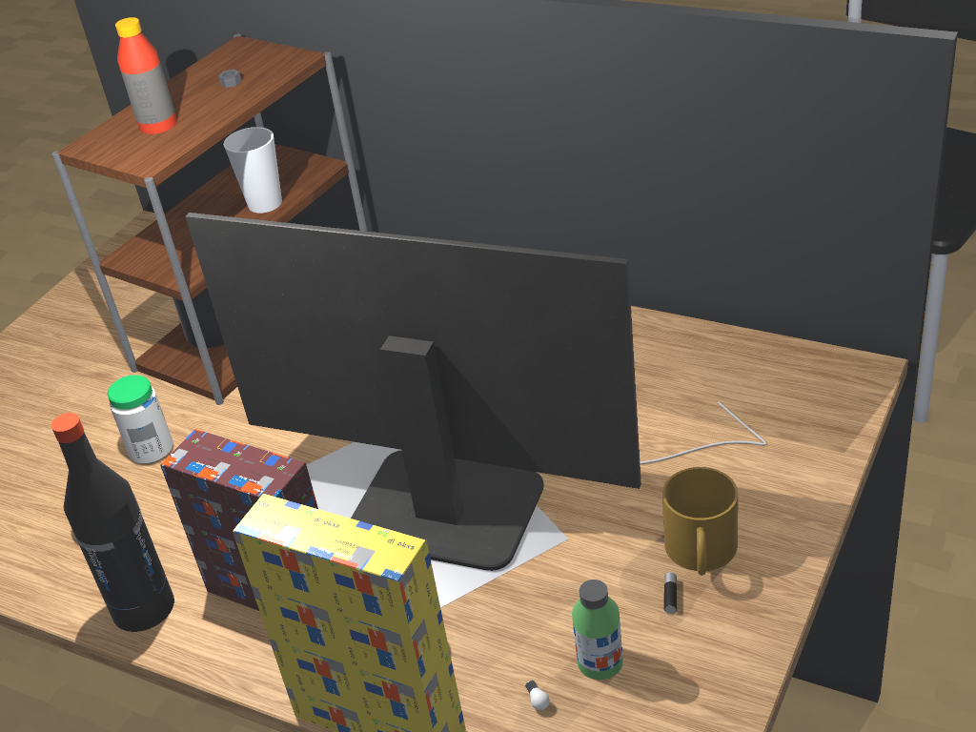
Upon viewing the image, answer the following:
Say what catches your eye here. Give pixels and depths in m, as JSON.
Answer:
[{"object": "bottle", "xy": [597, 632], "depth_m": 1.391}, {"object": "jar", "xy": [139, 418], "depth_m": 1.750}]

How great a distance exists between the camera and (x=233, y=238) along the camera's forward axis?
1.488 m

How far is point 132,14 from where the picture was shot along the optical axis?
6.775 feet

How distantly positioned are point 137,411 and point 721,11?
0.905m

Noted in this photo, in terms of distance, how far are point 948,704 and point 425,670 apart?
1.322 m

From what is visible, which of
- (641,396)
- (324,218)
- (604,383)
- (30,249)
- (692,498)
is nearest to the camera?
(604,383)

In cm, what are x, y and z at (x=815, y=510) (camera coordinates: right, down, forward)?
(39.5, 17.4, 159.8)

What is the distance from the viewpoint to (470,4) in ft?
5.806

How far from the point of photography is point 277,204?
191.2 cm

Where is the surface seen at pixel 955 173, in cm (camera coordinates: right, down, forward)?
(94.9, -39.0, 268.6)

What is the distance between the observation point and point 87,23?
212.2cm

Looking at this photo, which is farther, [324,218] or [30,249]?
[30,249]

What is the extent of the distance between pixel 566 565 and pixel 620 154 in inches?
22.98

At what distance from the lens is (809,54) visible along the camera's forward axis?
62.81 inches

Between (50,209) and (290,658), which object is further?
(50,209)

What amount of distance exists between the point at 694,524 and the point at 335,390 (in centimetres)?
45.2

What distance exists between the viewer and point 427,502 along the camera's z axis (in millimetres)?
1625

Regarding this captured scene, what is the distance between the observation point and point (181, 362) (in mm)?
1949
